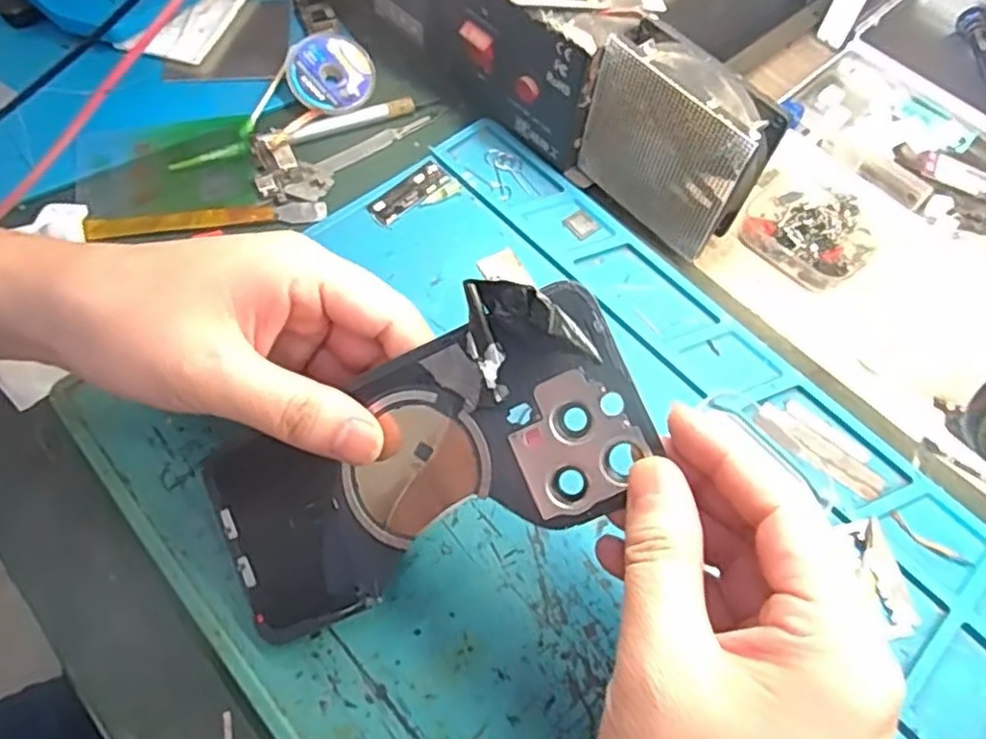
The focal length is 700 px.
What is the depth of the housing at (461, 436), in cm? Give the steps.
Edges: (220, 529), (626, 366)
Physical size ≈ 14.8 cm
Size in pixels = sqrt((626 - 220)^2 + (529 - 366)^2) = 437 px
Depth = focal length * physical size / size in pixels = 700 * 14.8 / 437 = 23.7 cm
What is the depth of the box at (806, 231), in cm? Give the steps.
Edges: (737, 236), (873, 236)
Physical size ≈ 7.0 cm
Size in pixels = 873 - 737 = 136 px
Depth = focal length * physical size / size in pixels = 700 * 7.0 / 136 = 36.0 cm
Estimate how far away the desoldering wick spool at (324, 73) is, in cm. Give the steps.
Edges: (284, 72), (375, 72)
Physical size ≈ 5.1 cm
Size in pixels = 375 - 284 = 91 px
Depth = focal length * physical size / size in pixels = 700 * 5.1 / 91 = 39.2 cm
